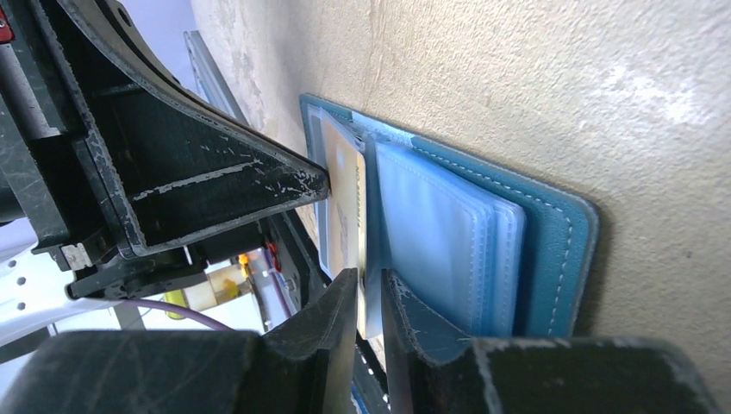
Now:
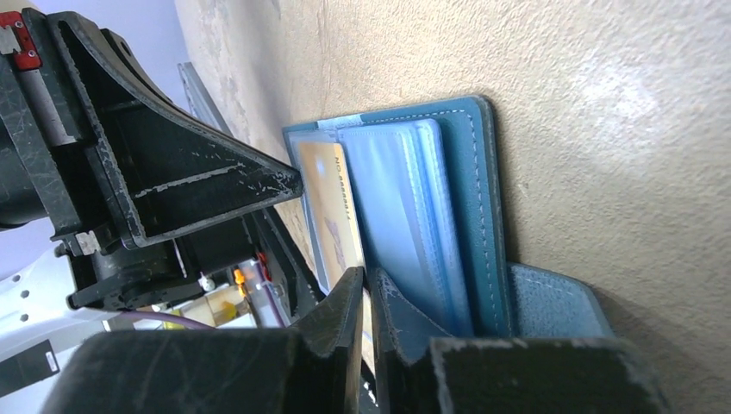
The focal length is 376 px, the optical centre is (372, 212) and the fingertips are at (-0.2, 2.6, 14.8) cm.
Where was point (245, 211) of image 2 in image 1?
[261, 216]
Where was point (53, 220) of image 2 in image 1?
[36, 228]
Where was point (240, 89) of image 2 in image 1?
[257, 67]
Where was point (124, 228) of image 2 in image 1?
[121, 236]
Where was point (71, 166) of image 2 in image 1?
[55, 164]
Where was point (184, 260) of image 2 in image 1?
[191, 250]
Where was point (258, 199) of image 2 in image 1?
[276, 202]
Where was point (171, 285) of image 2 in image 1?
[175, 275]
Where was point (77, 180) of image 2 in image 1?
[63, 180]
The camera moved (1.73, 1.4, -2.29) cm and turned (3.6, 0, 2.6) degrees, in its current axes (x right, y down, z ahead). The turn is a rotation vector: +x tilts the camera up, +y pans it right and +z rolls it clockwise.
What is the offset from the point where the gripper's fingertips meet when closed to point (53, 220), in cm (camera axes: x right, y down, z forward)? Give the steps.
In image 1: (36, 228)
Lens distortion: small
With the camera's turn undone = (36, 228) rotated by (-3.6, 0, -2.6) degrees = (36, 267)
Shift in y = 267 - 220 = 47 px
Pixels from centre = 267 - 212 = 55 px
Depth = (focal length · move down - pixels from centre · move ahead) / shift = (376 · 1.4 - 55 · (-2.29)) / 47 = (526.4 - (-125.95)) / 47 = 652.35 / 47 = 13.9 cm
Right of the camera ≈ -12.0 cm
Down from the camera ≈ 0.3 cm
From the fingertips = (right, down, depth) - fingertips = (-12.0, 0.3, 13.9) - (-0.2, 2.6, 14.8) = (-11.8, -2.3, -0.9) cm
If I closed now, would that point be between the fingertips? no
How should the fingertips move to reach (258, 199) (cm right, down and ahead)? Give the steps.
In image 1: (276, 202)
Lens distortion: small
With the camera's turn undone = (276, 202) rotated by (-3.6, 0, -2.6) degrees = (276, 230)
Shift in y = 230 - 199 = 31 px
Pixels from centre = 230 - 212 = 18 px
Depth = (focal length · move down - pixels from centre · move ahead) / shift = (376 · 1.4 - 18 · (-2.29)) / 31 = (526.4 - (-41.22)) / 31 = 567.62 / 31 = 18.3 cm
Right of the camera = (x - centre x) · depth / focal length = (258 - 372) · 18.3 / 376 = -5.5 cm
Down from the camera = (y - centre y) · depth / focal length = (199 - 212) · 18.3 / 376 = -0.6 cm
From the fingertips = (right, down, depth) - fingertips = (-5.5, -0.6, 18.3) - (-0.2, 2.6, 14.8) = (-5.3, -3.2, 3.5) cm
If I closed now, would that point be between the fingertips? no
